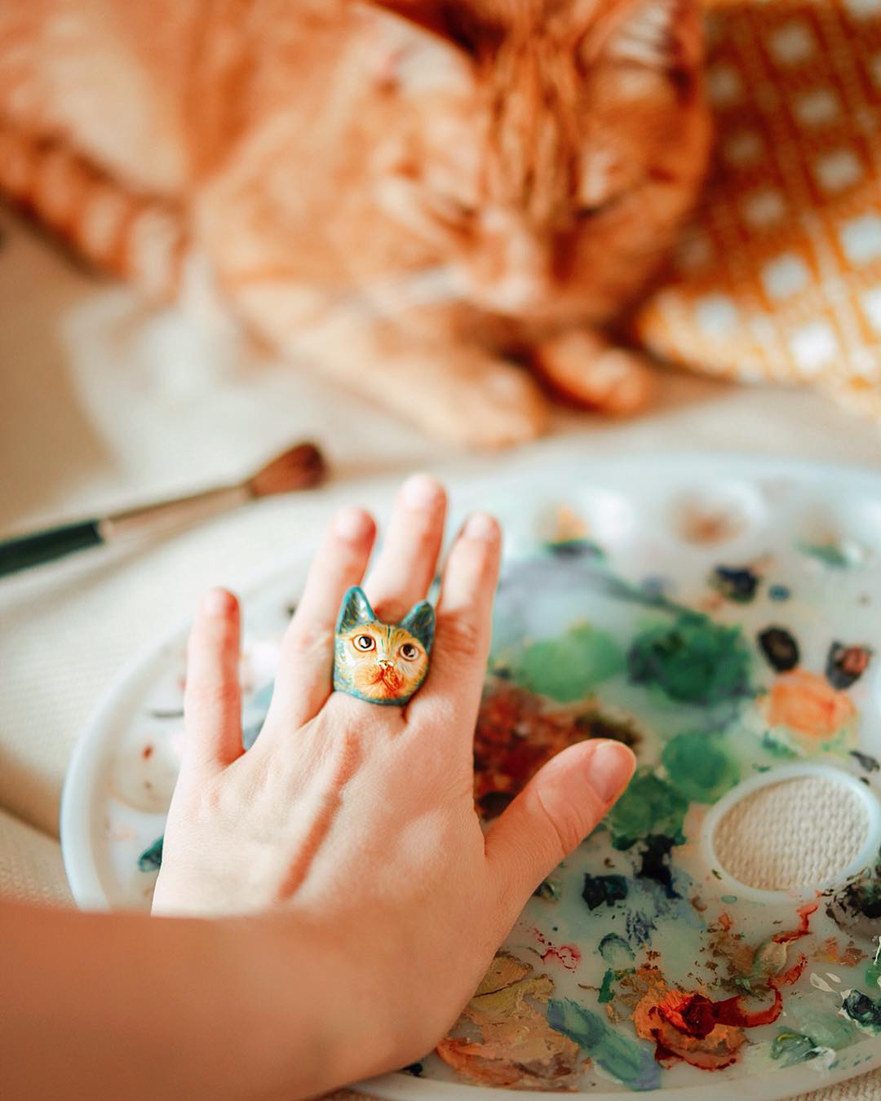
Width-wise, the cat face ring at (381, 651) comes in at 2.9 cm.
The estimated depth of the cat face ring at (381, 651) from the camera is 39.3 cm.
